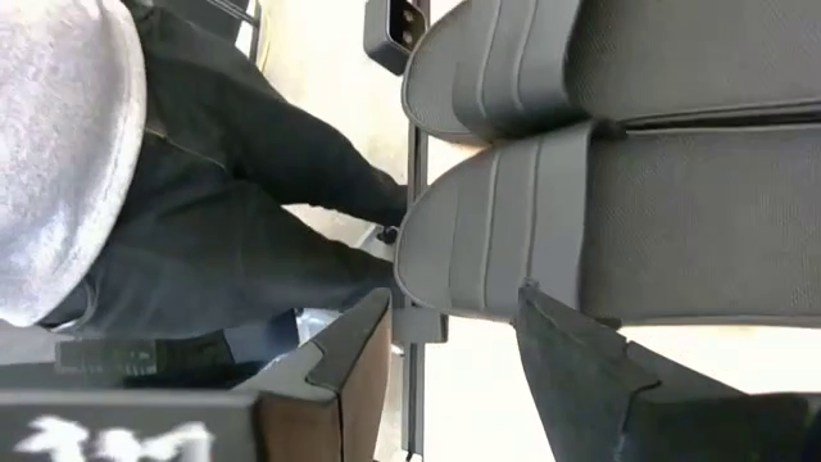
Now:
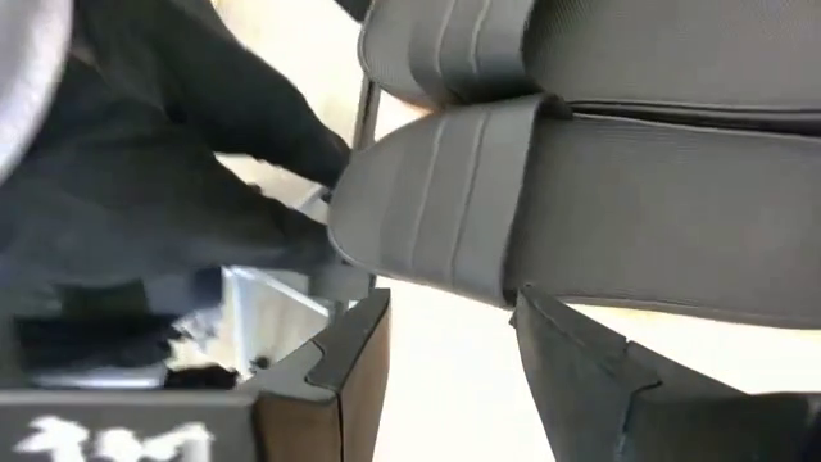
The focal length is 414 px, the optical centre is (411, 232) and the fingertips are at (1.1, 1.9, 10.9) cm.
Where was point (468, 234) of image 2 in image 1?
[537, 265]
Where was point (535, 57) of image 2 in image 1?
[577, 86]
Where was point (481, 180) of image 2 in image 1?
[543, 206]
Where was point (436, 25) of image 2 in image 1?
[475, 70]
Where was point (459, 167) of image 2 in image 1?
[519, 199]
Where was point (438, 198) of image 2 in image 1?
[502, 232]
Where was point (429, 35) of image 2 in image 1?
[469, 80]
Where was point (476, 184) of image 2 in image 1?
[538, 211]
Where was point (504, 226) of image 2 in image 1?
[574, 254]
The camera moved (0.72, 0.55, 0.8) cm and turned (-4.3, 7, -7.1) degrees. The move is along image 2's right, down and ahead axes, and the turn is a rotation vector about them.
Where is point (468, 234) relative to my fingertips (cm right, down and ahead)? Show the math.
Same point in image 1: (537, 265)
Lens distortion: small
Without the rotation = (537, 265) rotated by (4.3, -7, 7.1) degrees = (480, 245)
Shift in x = 480 - 468 = 12 px
Pixels from centre = 480 - 411 = 69 px
Depth = (focal length * move right - pixels from centre * move ahead) / shift = (414 * 0.72 - 69 * 0.8) / 12 = (298.08 - 55.2) / 12 = 242.88 / 12 = 20.2 cm
Right of the camera = (x - centre x) * depth / focal length = (468 - 411) * 20.2 / 414 = 2.8 cm
Down from the camera = (y - centre y) * depth / focal length = (234 - 232) * 20.2 / 414 = 0.1 cm
Offset = (right, down, depth) - fingertips = (2.8, 0.1, 20.2) - (1.1, 1.9, 10.9) = (1.7, -1.8, 9.3) cm
Is that point where the fingertips would close? no
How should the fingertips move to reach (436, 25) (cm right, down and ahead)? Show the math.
Same point in image 1: (475, 70)
Lens distortion: small
Without the rotation = (475, 70) rotated by (4.3, -7, 7.1) degrees = (447, 42)
Shift in y = 42 - 25 = 17 px
Pixels from centre = 42 - 232 = -190 px
Depth = (focal length * move down - pixels from centre * move ahead) / shift = (414 * 0.55 - (-190) * 0.8) / 17 = (227.7 - (-152)) / 17 = 379.7 / 17 = 22.3 cm
Right of the camera = (x - centre x) * depth / focal length = (436 - 411) * 22.3 / 414 = 1.3 cm
Down from the camera = (y - centre y) * depth / focal length = (25 - 232) * 22.3 / 414 = -11.2 cm
Offset = (right, down, depth) - fingertips = (1.3, -11.2, 22.3) - (1.1, 1.9, 10.9) = (0.2, -13.1, 11.4) cm
Is that point where the fingertips would close? no
